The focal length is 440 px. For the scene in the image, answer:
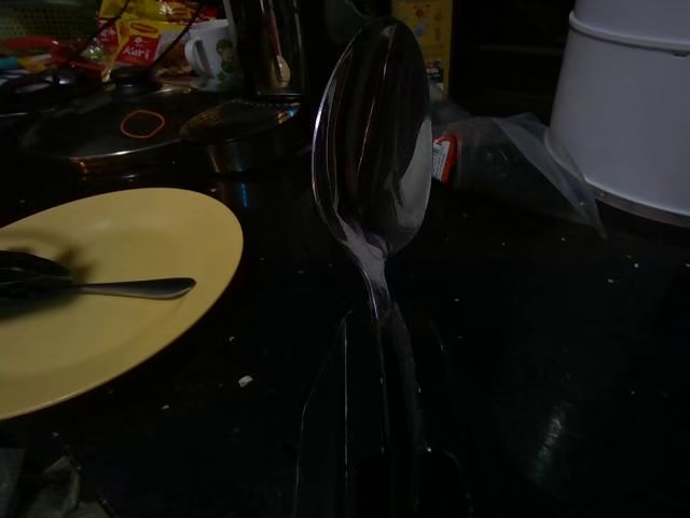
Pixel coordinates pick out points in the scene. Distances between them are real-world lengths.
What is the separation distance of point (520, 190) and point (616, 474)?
19.5 centimetres

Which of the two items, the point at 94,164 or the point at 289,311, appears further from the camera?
the point at 94,164

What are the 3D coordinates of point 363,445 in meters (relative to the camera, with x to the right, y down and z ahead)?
(0.003, 0.029, 0.064)

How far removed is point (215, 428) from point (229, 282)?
0.085 meters

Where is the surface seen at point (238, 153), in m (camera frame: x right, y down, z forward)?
(-0.102, -0.090, 0.418)

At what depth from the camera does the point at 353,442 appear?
6.4cm

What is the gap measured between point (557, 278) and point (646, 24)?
0.158 meters

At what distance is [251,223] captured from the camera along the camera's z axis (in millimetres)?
341

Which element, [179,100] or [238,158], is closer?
[238,158]

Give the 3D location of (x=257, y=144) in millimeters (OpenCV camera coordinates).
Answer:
(-84, -99, 419)

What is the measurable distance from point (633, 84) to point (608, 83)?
1.8cm

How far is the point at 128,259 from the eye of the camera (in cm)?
30.9

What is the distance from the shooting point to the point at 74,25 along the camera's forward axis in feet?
2.806

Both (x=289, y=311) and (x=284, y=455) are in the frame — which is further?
(x=289, y=311)

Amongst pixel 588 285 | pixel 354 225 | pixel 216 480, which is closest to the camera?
pixel 354 225

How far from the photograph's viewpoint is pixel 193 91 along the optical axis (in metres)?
0.580

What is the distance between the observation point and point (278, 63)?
0.443 m

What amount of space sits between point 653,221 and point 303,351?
249 mm

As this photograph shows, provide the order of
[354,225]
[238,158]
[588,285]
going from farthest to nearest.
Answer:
[238,158] → [588,285] → [354,225]

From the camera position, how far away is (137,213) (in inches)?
13.75

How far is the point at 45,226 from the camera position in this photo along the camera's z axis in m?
0.338

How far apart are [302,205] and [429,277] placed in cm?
13.6

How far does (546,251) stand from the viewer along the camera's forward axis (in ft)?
0.917
